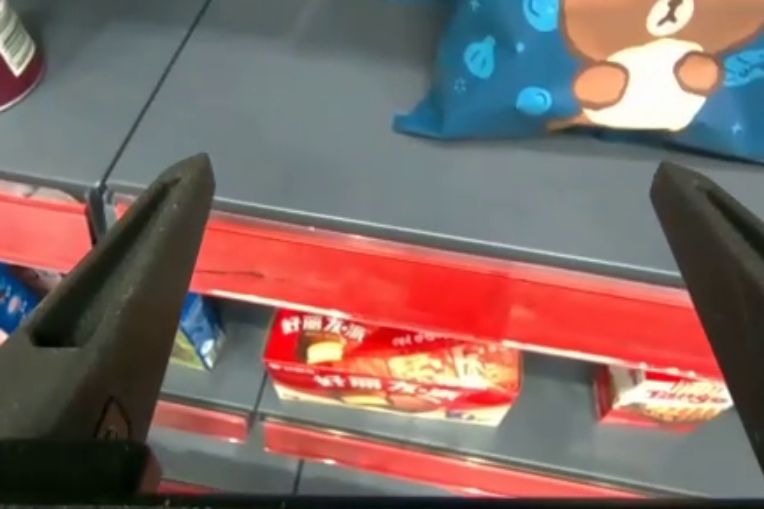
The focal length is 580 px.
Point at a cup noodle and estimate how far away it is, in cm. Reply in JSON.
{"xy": [346, 362], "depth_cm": 53.2}
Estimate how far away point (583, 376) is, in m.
0.631
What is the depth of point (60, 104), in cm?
30.1
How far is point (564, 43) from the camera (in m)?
0.228
